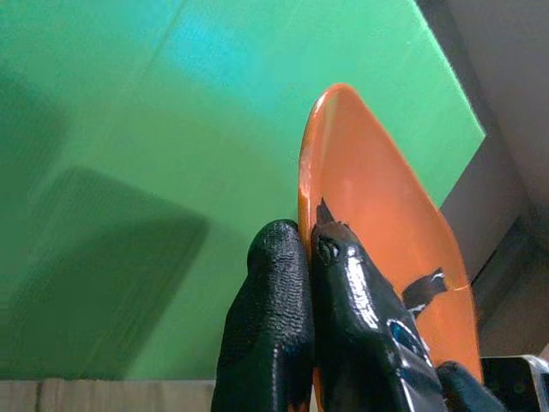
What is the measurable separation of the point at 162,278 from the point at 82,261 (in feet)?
0.233

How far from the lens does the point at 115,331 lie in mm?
314

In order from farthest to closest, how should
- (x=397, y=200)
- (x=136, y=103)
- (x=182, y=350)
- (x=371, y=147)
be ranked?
(x=182, y=350)
(x=136, y=103)
(x=397, y=200)
(x=371, y=147)

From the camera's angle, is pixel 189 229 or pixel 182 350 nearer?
pixel 189 229

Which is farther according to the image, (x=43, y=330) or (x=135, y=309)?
(x=135, y=309)

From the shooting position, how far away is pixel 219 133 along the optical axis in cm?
28.8

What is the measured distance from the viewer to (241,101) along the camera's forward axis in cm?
28.7

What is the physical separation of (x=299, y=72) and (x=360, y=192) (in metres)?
0.179

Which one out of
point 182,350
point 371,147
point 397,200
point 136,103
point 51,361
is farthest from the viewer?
point 182,350

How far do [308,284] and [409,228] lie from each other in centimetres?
15.6

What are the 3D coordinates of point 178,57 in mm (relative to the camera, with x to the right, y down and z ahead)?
(-69, -105, 247)

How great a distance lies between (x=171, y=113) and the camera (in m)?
0.260

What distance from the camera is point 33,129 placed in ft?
0.717

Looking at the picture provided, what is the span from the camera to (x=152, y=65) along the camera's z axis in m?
0.240

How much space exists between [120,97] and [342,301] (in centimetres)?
22.9

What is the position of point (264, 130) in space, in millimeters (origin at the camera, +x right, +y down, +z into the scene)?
(-10, -66, 311)

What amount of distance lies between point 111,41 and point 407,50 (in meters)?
0.296

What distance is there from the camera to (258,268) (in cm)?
7.1

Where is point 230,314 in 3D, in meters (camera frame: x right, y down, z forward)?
(-0.009, 0.021, 0.067)

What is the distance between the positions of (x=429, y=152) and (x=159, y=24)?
14.91 inches

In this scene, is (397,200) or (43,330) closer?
(397,200)

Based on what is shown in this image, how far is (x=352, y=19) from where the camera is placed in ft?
1.032

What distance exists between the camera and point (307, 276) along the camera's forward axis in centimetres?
7.2
